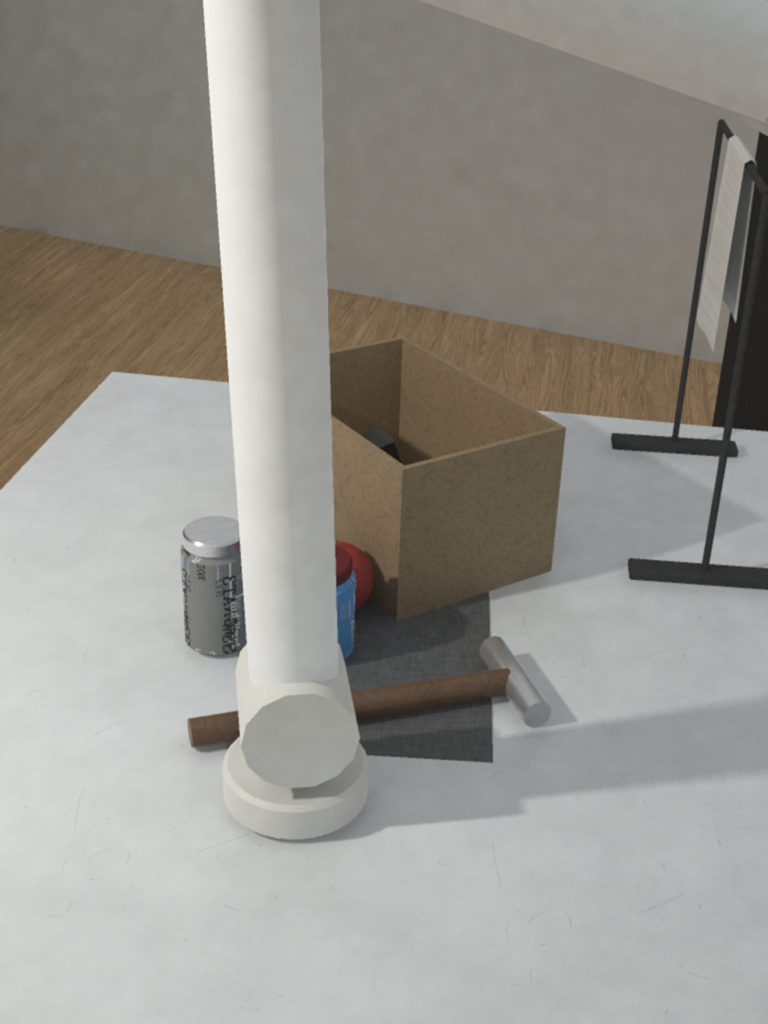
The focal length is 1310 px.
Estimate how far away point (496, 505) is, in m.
1.324
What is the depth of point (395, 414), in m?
1.588
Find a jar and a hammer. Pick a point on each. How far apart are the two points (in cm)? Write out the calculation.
Jar: at (213, 586), depth ≈ 120.9 cm
Hammer: at (418, 696), depth ≈ 117.0 cm
Offset in the image plane ≈ 21.2 cm
Depth offset = 120.9 − 117.0 = 3.9 cm
Total distance = √(offset in the image plane² + depth offset²) = √(21.2² + 3.9²) = 21.6 cm
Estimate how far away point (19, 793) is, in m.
1.071
